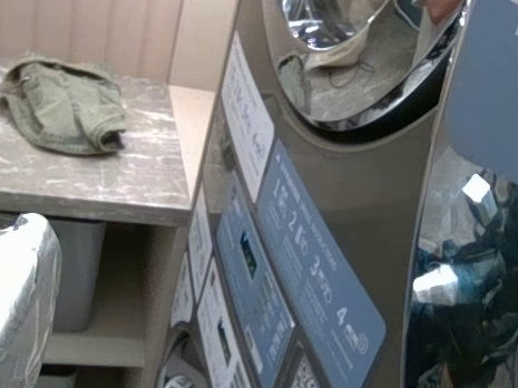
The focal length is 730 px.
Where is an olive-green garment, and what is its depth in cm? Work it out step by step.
Position in the image: (61, 102)
Edge pixels: (1, 94), (124, 118)
Span in pixels = sqrt((124 - 1)^2 + (118 - 94)^2) = 125 px
Actual span ≈ 23.9 cm
Distance = focal length * actual span / span in pixels = 730 * 23.9 / 125 = 139.6 cm
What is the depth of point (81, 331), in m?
1.518
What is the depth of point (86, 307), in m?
1.456
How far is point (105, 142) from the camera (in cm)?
134.1
